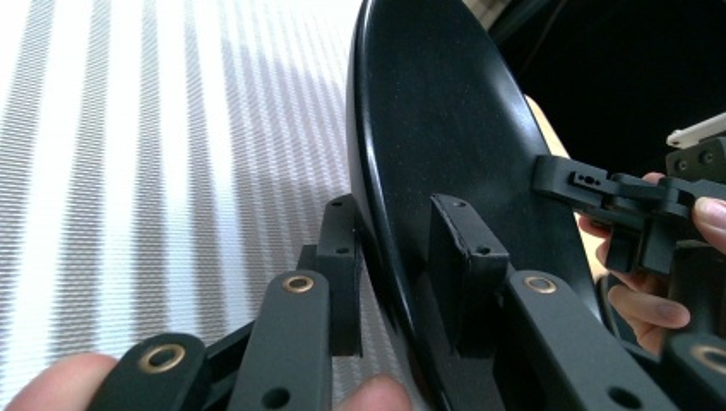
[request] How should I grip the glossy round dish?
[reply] Pinch its rim firmly between the jaws and keep it steady, since the glossy surface may slip.
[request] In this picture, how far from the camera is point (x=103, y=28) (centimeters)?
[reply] 18.9
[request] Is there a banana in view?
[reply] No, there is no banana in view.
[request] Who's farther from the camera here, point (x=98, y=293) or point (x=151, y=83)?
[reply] point (x=151, y=83)
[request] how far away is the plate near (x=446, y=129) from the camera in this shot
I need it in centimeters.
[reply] 17.6
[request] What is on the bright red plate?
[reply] The plate-like object in view is black, not red, and nothing can be seen on it.
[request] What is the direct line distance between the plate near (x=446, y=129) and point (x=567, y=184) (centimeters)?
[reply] 9.4
